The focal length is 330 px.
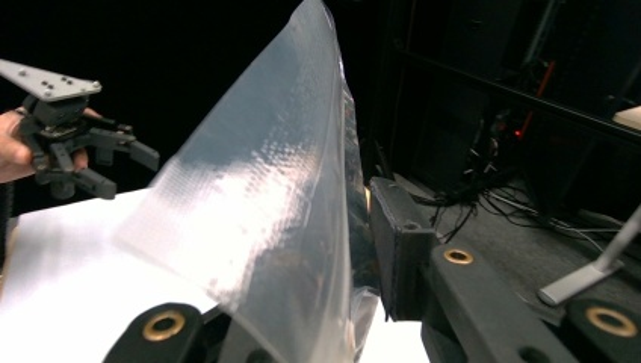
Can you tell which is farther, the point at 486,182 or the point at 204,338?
the point at 486,182

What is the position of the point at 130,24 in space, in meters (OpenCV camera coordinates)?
(-0.479, -0.396, 0.826)

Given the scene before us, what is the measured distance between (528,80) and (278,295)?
6.527ft

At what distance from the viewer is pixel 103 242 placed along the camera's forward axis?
48.1 centimetres

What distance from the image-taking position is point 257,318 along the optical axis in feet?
0.210

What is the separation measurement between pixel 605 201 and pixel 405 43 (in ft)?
4.120

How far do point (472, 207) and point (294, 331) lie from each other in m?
1.853

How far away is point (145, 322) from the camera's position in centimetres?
6.1

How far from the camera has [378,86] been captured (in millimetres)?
1529

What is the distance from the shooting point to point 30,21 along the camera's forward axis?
0.711m

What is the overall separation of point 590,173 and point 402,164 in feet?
2.930

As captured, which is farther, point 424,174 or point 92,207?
point 424,174

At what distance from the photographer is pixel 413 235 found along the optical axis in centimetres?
7.9

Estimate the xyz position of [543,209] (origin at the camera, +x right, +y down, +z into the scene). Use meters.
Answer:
(1.085, 0.138, 1.585)

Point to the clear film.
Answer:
[257,204]

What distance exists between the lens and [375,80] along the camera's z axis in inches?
60.43

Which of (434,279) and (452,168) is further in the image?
(452,168)

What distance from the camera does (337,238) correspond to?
0.290 ft
